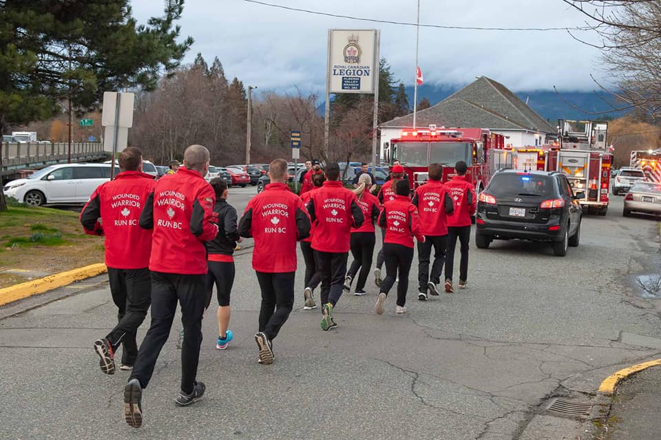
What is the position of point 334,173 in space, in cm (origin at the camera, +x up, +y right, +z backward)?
(53, 5, -819)

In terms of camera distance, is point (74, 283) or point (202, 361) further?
point (74, 283)

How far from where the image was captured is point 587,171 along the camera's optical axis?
92.6 ft

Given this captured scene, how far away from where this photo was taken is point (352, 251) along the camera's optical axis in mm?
9891

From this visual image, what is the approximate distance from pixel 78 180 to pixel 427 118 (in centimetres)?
5174

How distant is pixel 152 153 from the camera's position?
7338 cm

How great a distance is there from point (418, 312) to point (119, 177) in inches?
183

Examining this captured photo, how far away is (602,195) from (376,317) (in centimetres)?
2122

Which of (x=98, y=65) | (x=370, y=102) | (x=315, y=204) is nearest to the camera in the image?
(x=315, y=204)

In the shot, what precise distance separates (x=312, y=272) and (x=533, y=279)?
4840mm

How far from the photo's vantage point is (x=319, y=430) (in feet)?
16.2

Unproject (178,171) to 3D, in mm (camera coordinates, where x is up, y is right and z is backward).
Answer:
(351, -1090, -5215)

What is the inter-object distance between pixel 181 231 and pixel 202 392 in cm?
128

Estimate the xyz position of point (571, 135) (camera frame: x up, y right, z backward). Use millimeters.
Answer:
(3674, 10525, -31766)

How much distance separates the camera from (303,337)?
25.3ft

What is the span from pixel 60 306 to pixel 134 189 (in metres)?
4.25

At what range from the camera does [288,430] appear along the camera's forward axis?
4.91 meters

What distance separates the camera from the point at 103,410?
5254mm

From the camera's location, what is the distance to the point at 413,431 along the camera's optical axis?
4969mm

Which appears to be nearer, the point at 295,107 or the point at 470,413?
the point at 470,413

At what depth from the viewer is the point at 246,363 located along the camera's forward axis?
6.62m

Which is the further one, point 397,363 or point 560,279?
point 560,279

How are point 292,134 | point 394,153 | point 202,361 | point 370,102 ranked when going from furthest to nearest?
point 370,102
point 292,134
point 394,153
point 202,361
